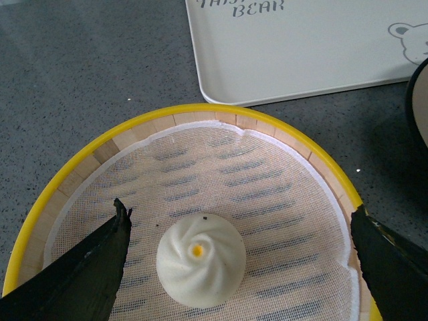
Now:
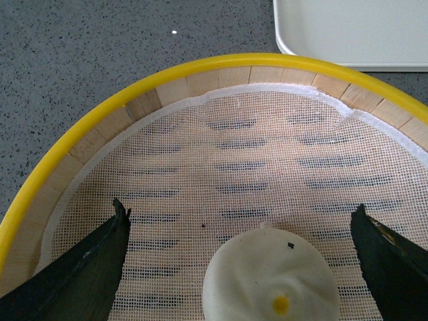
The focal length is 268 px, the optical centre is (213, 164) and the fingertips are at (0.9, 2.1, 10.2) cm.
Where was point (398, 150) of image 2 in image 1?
[279, 150]
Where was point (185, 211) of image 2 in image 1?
[144, 218]
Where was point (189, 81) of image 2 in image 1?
[134, 130]
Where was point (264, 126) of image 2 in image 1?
[193, 152]
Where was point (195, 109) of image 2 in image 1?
[143, 149]
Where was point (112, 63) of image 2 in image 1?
[85, 129]
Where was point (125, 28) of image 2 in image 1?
[92, 102]
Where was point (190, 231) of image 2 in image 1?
[148, 231]
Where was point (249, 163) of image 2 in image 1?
[185, 178]
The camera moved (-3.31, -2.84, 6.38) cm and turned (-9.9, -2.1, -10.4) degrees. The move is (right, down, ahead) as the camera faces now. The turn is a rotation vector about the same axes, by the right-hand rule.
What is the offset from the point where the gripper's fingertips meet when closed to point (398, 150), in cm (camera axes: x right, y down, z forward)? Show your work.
Same point in image 1: (279, 150)
Lens distortion: small
With the camera's turn undone = (279, 150) rotated by (9.9, 2.1, 10.4) degrees = (297, 116)
Disparity in x = 297 - 398 = -101 px
Pixels from centre = 297 - 213 = 84 px
Depth = (focal length * move right - pixels from centre * move ahead) / disparity = (268 * (-3.31) - 84 * 6.38) / (-101) = (-887.08 - 535.92) / (-101) = -1423 / (-101) = 14.1 cm
Right of the camera ≈ 9.9 cm
Down from the camera ≈ -0.7 cm
From the fingertips = (right, down, depth) - fingertips = (9.9, -0.7, 14.1) - (0.9, 2.1, 10.2) = (9.0, -2.8, 3.9) cm
Would the fingertips close on that exact spot? no
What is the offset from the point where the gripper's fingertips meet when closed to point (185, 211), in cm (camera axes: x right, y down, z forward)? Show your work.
Same point in image 1: (144, 218)
Lens distortion: small
With the camera's turn undone = (144, 218) rotated by (9.9, 2.1, 10.4) degrees = (151, 159)
Disparity in y = 159 - 211 = -52 px
Pixels from centre = 159 - 164 = -5 px
Depth = (focal length * move down - pixels from centre * move ahead) / disparity = (268 * (-2.84) - (-5) * 6.38) / (-52) = (-761.12 - (-31.9)) / (-52) = -729.22 / (-52) = 14.0 cm
Right of the camera = (x - centre x) * depth / focal length = (185 - 213) * 14.0 / 268 = -1.5 cm
Down from the camera = (y - centre y) * depth / focal length = (211 - 164) * 14.0 / 268 = 2.5 cm
From the fingertips = (right, down, depth) - fingertips = (-1.5, 2.5, 14.0) - (0.9, 2.1, 10.2) = (-2.4, 0.4, 3.8) cm
Would the fingertips close on that exact spot? no
